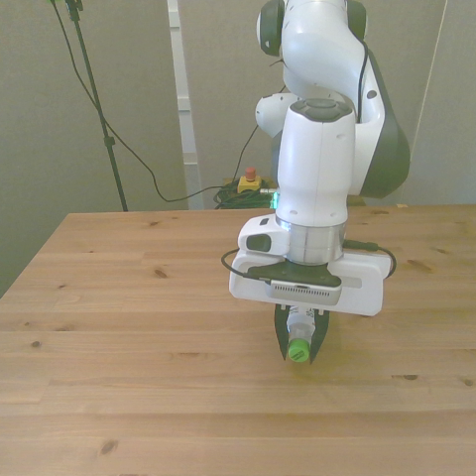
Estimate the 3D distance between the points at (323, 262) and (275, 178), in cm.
12.3
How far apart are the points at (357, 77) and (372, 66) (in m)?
0.027
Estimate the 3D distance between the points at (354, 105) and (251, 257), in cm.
29.6
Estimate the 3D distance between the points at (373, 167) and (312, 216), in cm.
11.9
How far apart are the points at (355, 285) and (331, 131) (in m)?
0.197
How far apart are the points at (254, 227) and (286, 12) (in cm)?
39.0
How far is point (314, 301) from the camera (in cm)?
50.9
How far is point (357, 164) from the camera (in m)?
0.491
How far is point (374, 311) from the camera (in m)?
0.496
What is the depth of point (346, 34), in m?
0.587
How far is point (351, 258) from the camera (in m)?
0.484
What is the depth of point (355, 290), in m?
0.490
